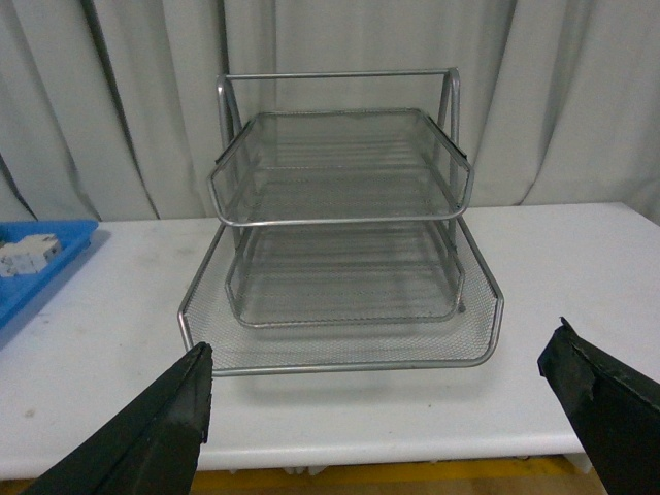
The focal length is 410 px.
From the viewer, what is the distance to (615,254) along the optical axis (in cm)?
59.7

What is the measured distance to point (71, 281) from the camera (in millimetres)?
583

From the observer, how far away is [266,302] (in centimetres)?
52.5

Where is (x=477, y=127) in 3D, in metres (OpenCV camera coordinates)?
(0.236, -0.201, 0.656)

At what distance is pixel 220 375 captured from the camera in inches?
12.27

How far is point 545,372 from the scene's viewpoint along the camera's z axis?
0.342 feet

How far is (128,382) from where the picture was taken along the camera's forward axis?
42.6 centimetres

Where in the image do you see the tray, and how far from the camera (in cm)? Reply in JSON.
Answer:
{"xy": [41, 268], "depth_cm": 59.1}

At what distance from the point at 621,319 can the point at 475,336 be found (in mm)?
282

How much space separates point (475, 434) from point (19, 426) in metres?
0.423

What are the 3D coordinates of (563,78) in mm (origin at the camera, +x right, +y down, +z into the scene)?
(352, -262, 614)

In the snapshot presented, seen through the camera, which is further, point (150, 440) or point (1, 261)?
point (1, 261)

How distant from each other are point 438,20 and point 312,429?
552 mm

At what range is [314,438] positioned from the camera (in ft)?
1.190

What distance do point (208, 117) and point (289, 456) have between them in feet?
1.595

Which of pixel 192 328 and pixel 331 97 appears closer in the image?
pixel 192 328

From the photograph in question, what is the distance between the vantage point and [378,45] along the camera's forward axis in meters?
0.589

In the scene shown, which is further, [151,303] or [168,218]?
[168,218]
